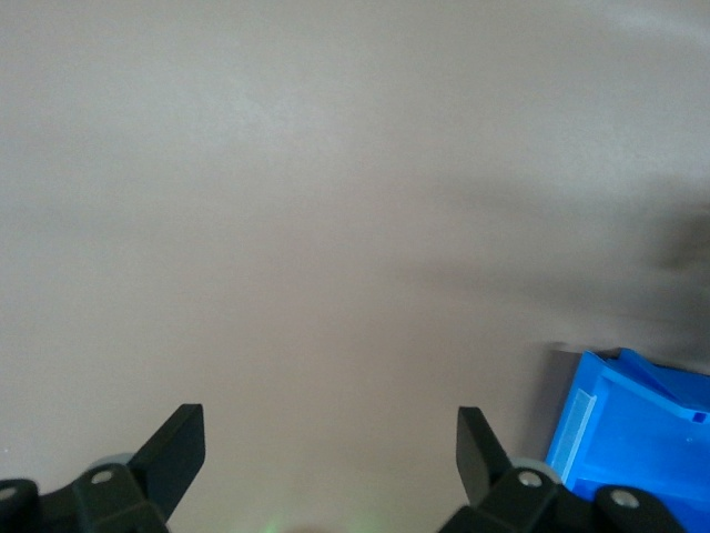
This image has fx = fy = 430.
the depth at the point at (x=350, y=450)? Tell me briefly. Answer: It's roughly 0.671 m from the lens.
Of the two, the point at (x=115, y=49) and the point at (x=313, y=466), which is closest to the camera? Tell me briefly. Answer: Looks like the point at (x=115, y=49).
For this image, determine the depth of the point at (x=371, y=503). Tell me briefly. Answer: 0.695 m, roughly.
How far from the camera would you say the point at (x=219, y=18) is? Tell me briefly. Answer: Approximately 0.520 m.
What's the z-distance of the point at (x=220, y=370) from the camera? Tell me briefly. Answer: It's 0.650 m away.
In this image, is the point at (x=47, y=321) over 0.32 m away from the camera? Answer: Yes.
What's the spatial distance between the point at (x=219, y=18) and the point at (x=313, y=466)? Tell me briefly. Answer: approx 0.649 m
